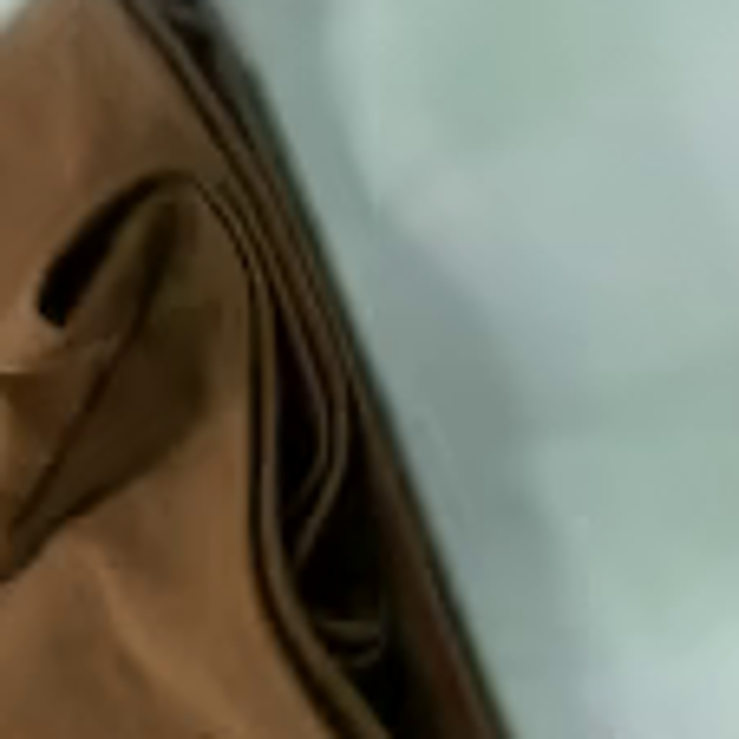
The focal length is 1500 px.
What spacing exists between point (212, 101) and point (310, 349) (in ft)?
0.151

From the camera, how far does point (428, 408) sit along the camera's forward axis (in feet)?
0.850

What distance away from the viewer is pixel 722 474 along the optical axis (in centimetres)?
21.7

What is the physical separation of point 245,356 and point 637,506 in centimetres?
7.2

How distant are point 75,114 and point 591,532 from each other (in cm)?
12.2

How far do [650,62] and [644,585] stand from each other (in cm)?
7.8

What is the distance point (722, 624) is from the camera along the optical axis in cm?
22.0

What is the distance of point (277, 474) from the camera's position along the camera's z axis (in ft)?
0.836

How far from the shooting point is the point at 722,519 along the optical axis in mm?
218

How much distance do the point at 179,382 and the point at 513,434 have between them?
61 mm

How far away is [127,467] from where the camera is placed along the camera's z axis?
0.890 ft

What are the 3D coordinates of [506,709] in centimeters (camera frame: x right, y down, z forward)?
(2.4, 5.9, 25.6)

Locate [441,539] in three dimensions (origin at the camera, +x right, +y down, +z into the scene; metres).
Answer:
(0.013, 0.030, 0.261)

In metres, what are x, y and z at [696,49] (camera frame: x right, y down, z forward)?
(0.045, -0.044, 0.212)

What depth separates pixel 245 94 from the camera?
0.271 meters

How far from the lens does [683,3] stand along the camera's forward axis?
0.212 m

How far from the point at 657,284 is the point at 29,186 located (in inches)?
5.06

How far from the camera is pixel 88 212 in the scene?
0.278 m
